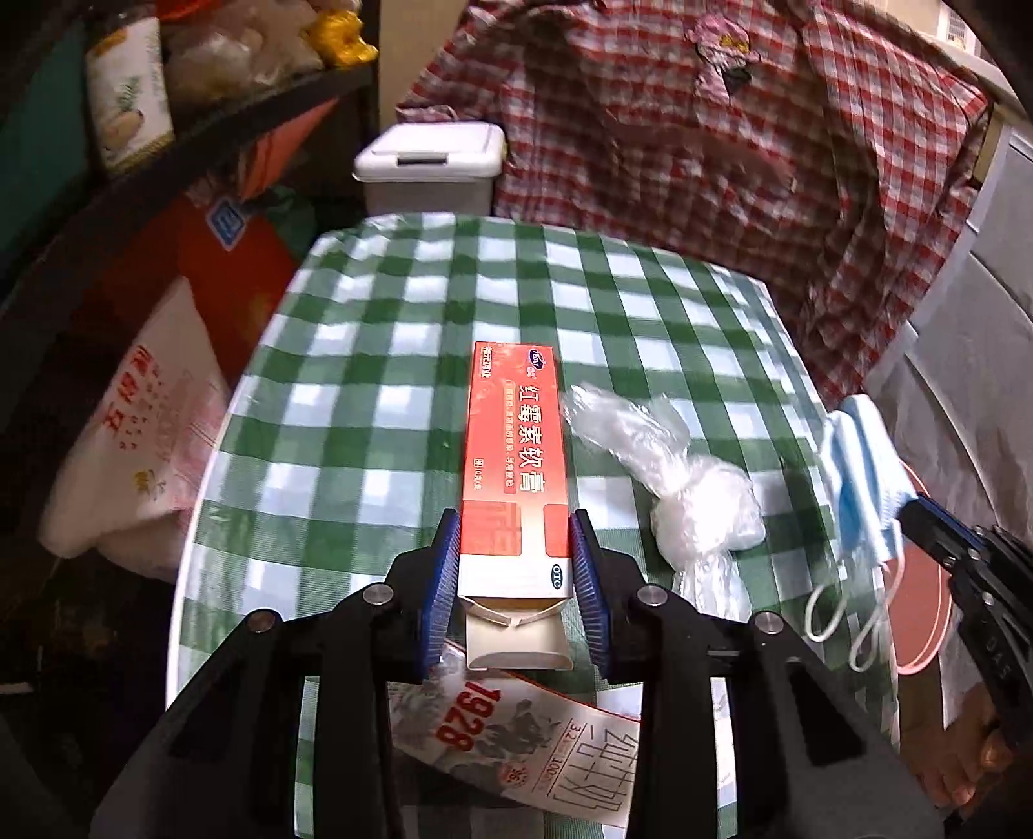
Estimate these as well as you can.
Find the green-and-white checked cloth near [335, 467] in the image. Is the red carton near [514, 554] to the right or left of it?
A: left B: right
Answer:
B
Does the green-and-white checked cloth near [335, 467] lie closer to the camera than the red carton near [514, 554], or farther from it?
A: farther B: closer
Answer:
A
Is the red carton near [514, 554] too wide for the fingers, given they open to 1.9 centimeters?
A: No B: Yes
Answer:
B
